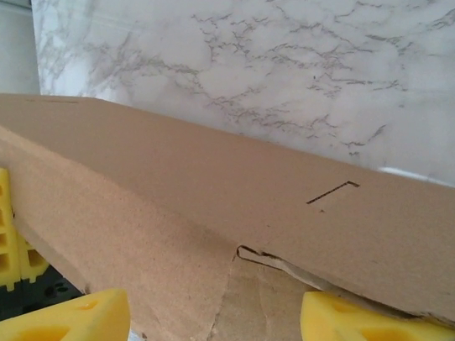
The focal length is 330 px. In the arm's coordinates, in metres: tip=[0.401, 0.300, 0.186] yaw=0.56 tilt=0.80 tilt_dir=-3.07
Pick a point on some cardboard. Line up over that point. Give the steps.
Cardboard: at (142, 201)
Going straight down, the gripper lands at: (235, 296)
Gap right in the picture ≈ -0.037 m
Gap up in the picture ≈ 0.026 m
Picture right, in the arm's axes = (cos(yaw), sin(yaw)) = (cos(0.56), sin(0.56)) = (0.847, 0.531)
Picture up, in the arm's axes = (-sin(yaw), cos(yaw)) = (-0.531, 0.847)
Move = gap right × picture right + gap up × picture up = -0.037 × (0.847, 0.531) + 0.026 × (-0.531, 0.847) = (-0.045, 0.002) m
Goal = tip + move = (0.401, 0.300) + (-0.045, 0.002) = (0.356, 0.302) m
Length of the move = √((-0.045)² + 0.002²) = 0.045 m
Lined up before the move (within 0.02 m)? 0.045 ≥ 0.02, so no
